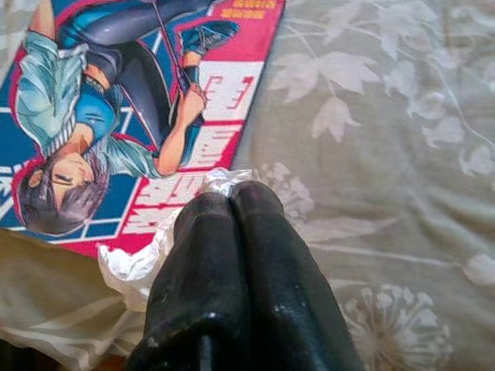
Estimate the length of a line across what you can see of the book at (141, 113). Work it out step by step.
Actual size ≈ 14.1 cm
Endpoints: (10, 70), (238, 145)
Apparent size = sqrt((238 - 10)^2 + (145 - 70)^2) = 240 px
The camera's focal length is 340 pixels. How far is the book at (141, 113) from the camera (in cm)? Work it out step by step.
Distance from the camera = focal length * actual size / apparent size = 340 * 14.1 / 240 = 20.0 cm
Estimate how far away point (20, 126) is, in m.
0.198
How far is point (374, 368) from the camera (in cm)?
22.5
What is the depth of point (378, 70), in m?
0.233
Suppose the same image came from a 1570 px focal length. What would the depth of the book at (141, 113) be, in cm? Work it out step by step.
Distance from the camera = focal length * actual size / apparent size = 1570 * 14.1 / 240 = 92.2 cm
